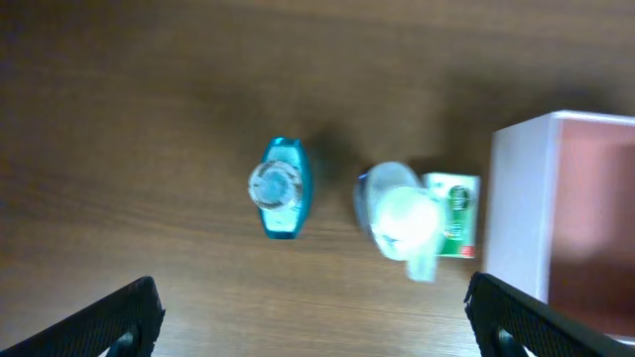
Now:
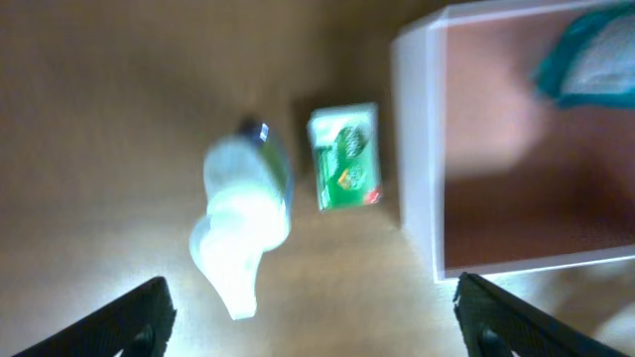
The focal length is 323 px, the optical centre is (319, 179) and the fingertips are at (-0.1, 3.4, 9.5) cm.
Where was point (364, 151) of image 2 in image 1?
[466, 211]
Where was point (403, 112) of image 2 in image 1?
[501, 189]
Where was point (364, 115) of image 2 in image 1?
[471, 182]
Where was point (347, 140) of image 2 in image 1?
[456, 196]
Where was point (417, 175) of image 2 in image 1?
[513, 244]
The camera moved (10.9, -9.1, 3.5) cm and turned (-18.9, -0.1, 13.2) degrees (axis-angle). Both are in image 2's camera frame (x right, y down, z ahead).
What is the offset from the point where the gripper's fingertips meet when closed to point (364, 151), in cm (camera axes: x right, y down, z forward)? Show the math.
Match in image 1: (466, 211)
Lens distortion: small
Corrected for the turn = (466, 211) rotated by (18.9, 0.1, -13.2) degrees = (464, 67)
Parallax in x = 464 − 364 = 100 px
Pixels from centre = 464 − 319 = 145 px
Depth = (focal length × move right − pixels from centre × move ahead) / parallax = (323 × 10.9 − 145 × 3.5) / 100 = (3520.7 − 507.5) / 100 = 3013.2 / 100 = 30.1 cm
Right of the camera = (x − centre x) × depth / focal length = (364 − 319) × 30.1 / 323 = 4.2 cm
Down from the camera = (y − centre y) × depth / focal length = (151 − 179) × 30.1 / 323 = -2.6 cm
Offset = (right, down, depth) − fingertips = (4.2, -2.6, 30.1) − (-0.1, 3.4, 9.5) = (4.3, -6.0, 20.6) cm
Between the fingers? no
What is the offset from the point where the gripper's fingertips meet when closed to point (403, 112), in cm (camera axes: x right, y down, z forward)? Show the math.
Match in image 1: (501, 189)
Lens distortion: small
Corrected for the turn = (501, 189) rotated by (18.9, 0.1, -13.2) degrees = (499, 34)
Parallax in x = 499 − 403 = 96 px
Pixels from centre = 499 − 319 = 180 px
Depth = (focal length × move right − pixels from centre × move ahead) / parallax = (323 × 10.9 − 180 × 3.5) / 96 = (3520.7 − 630) / 96 = 2890.7 / 96 = 30.1 cm
Right of the camera = (x − centre x) × depth / focal length = (403 − 319) × 30.1 / 323 = 7.8 cm
Down from the camera = (y − centre y) × depth / focal length = (112 − 179) × 30.1 / 323 = -6.2 cm
Offset = (right, down, depth) − fingertips = (7.8, -6.2, 30.1) − (-0.1, 3.4, 9.5) = (7.9, -9.6, 20.6) cm
Between the fingers? no
